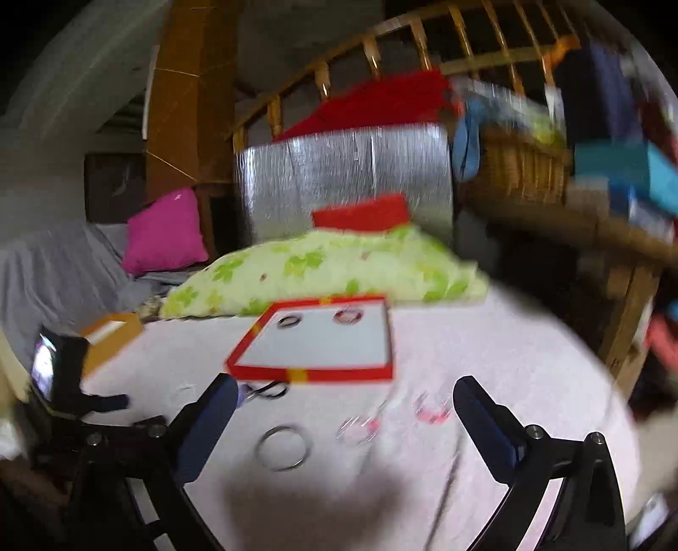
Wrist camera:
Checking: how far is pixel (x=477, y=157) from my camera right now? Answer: Pixel (x=477, y=157) sits about 23.6 inches away.
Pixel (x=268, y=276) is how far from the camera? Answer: 24.8 inches, roughly.
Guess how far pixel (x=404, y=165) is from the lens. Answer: The camera is 38.9 inches from pixel (x=404, y=165).
